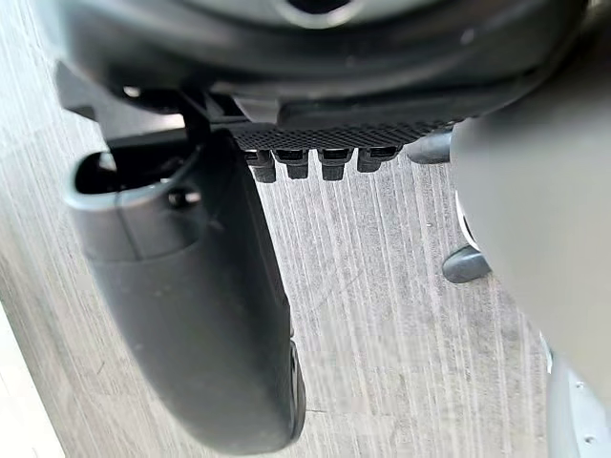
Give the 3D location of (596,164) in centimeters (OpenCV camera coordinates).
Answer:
(7.0, -1.7, 7.0)

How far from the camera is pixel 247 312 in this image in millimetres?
60

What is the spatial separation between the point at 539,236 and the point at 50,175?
127.1 cm

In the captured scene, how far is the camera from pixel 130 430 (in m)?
1.094

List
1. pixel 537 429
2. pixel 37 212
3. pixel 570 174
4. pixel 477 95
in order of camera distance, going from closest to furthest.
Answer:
pixel 477 95, pixel 570 174, pixel 537 429, pixel 37 212

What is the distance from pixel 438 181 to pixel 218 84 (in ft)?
2.025

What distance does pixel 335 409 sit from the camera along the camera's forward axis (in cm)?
79.1

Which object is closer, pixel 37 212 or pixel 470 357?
pixel 470 357

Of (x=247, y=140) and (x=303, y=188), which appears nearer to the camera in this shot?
(x=247, y=140)

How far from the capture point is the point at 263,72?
0.047 m

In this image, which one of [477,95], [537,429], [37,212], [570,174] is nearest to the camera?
[477,95]

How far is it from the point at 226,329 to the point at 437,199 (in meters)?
0.619

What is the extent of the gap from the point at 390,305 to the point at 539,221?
628 mm

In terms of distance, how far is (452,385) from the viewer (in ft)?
2.212

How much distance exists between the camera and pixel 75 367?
1.116 meters

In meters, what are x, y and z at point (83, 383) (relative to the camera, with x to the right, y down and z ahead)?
(-0.899, 0.590, 1.121)

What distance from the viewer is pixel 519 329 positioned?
605 mm

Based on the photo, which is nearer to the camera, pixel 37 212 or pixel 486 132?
pixel 486 132

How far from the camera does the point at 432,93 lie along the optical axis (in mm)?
53

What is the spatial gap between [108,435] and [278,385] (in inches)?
61.48

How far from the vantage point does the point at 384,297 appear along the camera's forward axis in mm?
681

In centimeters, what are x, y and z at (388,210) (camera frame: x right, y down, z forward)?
(16.7, -4.9, 63.8)

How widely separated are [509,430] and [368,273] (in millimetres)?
480
